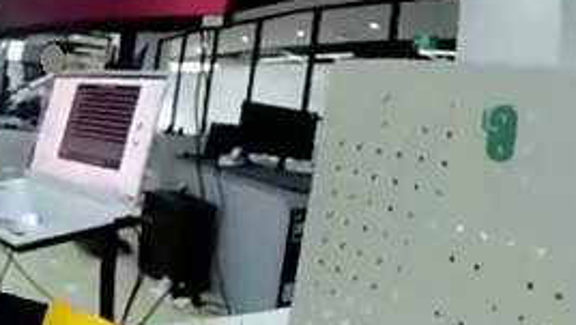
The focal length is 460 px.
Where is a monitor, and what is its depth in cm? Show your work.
Pixel: (97, 128)
Edge pixels: (82, 189), (111, 74)
Span in the image = √((111 - 82)² + (189 - 74)²) = 119 px
True span ≈ 22.4 cm
Depth = focal length × true span / span in the image = 460 × 22.4 / 119 = 86.6 cm
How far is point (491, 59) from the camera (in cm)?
234.9
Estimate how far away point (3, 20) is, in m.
0.774
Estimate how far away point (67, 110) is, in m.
0.865
